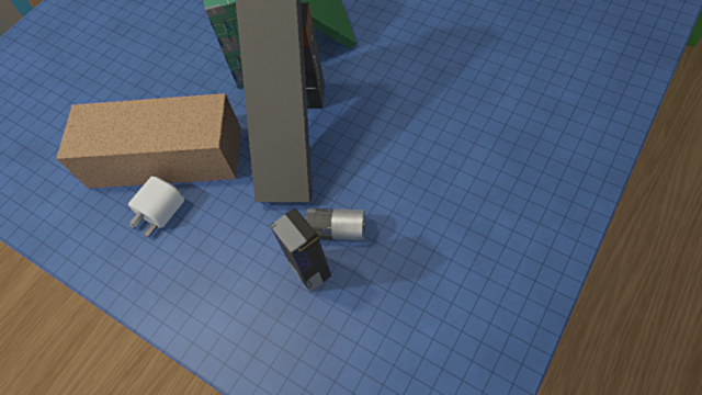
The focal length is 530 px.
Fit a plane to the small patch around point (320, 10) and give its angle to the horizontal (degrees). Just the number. 50
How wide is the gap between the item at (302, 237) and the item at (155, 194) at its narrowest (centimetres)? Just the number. 15.3
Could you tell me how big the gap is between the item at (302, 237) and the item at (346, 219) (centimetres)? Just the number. 1.1
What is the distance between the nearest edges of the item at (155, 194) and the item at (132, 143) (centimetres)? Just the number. 0.6
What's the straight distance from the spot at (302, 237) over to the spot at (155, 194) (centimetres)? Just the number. 21.6
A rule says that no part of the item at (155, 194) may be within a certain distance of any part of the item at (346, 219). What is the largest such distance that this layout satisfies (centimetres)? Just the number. 15.0
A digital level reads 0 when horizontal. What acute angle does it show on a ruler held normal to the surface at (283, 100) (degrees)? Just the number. 43
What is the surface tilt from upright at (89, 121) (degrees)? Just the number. 90
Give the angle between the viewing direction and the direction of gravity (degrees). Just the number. 29
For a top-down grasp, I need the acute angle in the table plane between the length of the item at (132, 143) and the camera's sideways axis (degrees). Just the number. 1
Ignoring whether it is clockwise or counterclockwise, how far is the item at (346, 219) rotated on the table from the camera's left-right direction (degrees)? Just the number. 5
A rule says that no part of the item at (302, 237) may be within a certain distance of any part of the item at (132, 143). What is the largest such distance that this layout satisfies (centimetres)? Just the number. 13.6
